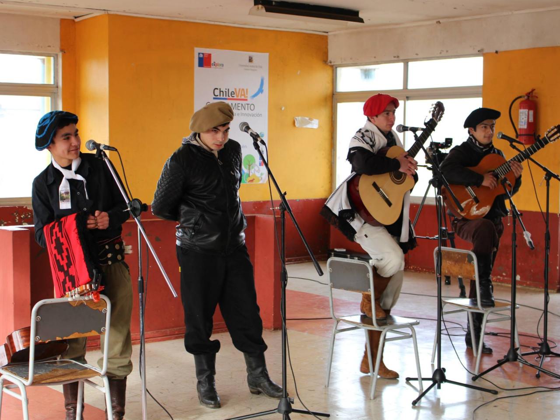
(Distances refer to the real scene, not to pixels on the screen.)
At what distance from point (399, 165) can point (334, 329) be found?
1.08m

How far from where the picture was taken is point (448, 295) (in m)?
7.25

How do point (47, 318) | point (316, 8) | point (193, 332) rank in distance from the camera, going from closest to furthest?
point (47, 318)
point (193, 332)
point (316, 8)

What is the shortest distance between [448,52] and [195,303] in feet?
17.8

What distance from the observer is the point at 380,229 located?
174 inches

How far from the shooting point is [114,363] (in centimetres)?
359

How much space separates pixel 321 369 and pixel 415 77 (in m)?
4.98

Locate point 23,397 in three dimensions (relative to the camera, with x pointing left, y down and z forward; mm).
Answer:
(1073, 784, 2979)

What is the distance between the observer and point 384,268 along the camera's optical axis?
438 cm

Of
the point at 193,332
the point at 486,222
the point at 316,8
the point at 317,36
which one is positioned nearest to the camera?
the point at 193,332

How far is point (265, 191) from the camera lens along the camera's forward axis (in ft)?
30.0

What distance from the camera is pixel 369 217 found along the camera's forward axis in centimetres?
442

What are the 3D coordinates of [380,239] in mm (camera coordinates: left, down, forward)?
(-619, 179, 4383)

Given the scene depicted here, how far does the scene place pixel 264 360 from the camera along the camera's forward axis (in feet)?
13.7

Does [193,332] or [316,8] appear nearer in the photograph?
[193,332]

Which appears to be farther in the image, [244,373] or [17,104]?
[17,104]

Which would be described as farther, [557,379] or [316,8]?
[316,8]

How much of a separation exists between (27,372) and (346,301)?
169 inches

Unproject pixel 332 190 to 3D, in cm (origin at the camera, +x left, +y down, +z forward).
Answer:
(-72, -26, 984)

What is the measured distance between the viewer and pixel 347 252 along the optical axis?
928cm

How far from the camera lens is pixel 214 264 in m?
3.98

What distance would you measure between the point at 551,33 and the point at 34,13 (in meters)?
5.56

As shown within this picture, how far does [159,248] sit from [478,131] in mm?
2548
